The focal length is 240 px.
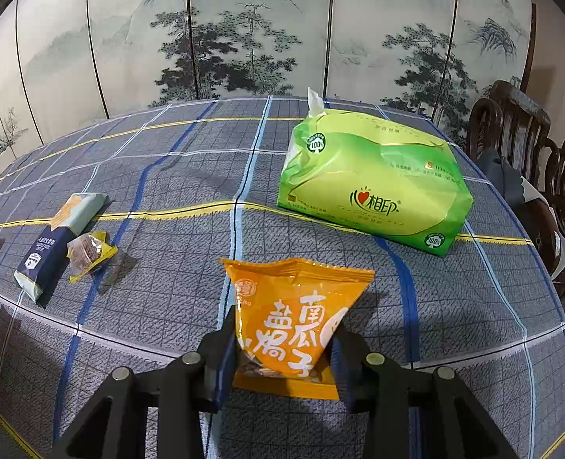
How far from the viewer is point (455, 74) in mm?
672

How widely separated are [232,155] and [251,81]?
0.738m

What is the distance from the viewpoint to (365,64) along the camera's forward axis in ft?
2.453

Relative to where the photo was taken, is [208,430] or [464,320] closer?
[208,430]

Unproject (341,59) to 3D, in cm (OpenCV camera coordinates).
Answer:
(22.2, -65.8, 74.7)

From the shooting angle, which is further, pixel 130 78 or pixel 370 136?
pixel 130 78

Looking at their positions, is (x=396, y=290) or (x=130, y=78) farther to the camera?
(x=130, y=78)

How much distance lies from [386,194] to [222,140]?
0.211 metres

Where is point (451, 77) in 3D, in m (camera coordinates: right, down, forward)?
(0.710, -0.664, 0.688)

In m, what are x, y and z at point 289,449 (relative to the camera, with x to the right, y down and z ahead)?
(0.003, 0.098, 0.076)

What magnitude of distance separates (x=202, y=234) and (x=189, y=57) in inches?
34.54

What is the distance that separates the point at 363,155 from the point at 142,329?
0.172m

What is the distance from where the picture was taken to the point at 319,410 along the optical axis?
0.090 meters

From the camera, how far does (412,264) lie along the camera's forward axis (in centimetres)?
14.3

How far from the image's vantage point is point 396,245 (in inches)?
6.27

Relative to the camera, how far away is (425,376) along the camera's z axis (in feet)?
0.202

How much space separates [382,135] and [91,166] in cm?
35.9

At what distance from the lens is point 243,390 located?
9.6 centimetres

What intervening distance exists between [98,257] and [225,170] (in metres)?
0.142

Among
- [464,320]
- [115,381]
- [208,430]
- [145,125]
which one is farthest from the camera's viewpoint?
[145,125]

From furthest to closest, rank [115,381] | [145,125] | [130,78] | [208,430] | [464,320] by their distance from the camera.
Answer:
[130,78] > [145,125] > [464,320] > [208,430] > [115,381]

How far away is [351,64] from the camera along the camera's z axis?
2.480ft

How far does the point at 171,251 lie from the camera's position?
0.155 m
